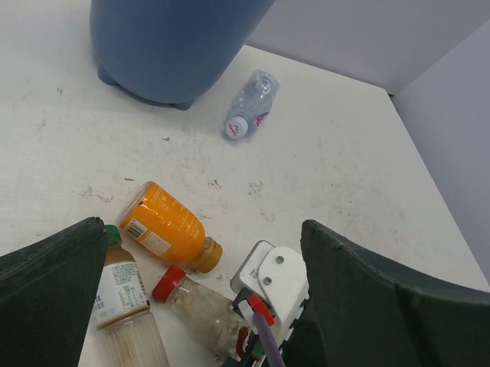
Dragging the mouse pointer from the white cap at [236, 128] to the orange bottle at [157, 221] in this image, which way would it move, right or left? left
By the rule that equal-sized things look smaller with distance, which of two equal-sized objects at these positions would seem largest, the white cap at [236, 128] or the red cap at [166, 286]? the red cap
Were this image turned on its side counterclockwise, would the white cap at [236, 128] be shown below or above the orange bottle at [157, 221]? above
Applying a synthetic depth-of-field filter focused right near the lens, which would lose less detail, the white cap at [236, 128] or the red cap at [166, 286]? the red cap
